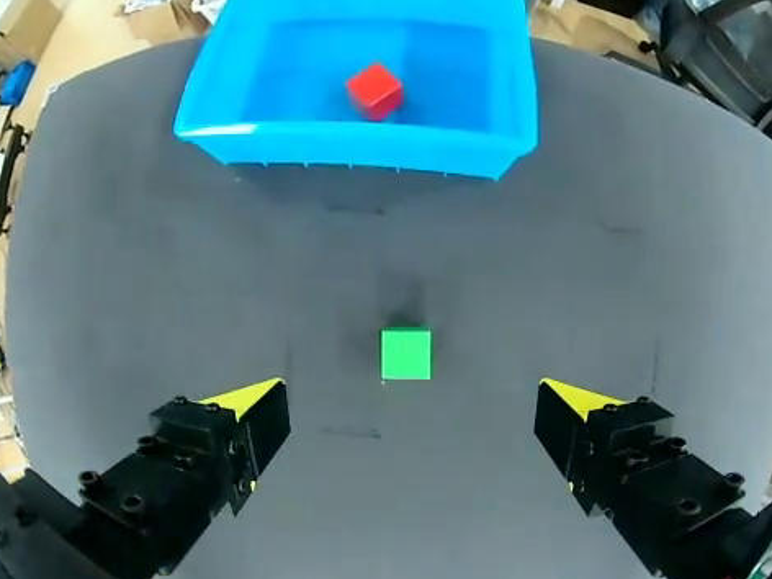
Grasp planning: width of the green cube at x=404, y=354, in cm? About 3.0 centimetres
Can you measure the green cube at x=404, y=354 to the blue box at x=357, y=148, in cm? About 12.8 centimetres
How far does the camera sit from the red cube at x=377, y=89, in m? About 0.212 metres
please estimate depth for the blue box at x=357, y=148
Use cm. About 20.1 centimetres
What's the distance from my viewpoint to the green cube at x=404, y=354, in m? About 0.200 metres
